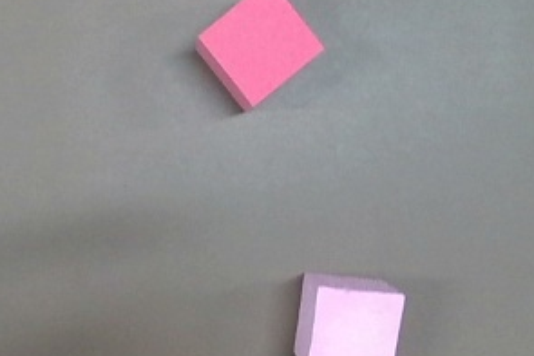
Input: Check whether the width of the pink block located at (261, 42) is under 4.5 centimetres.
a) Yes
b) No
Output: b
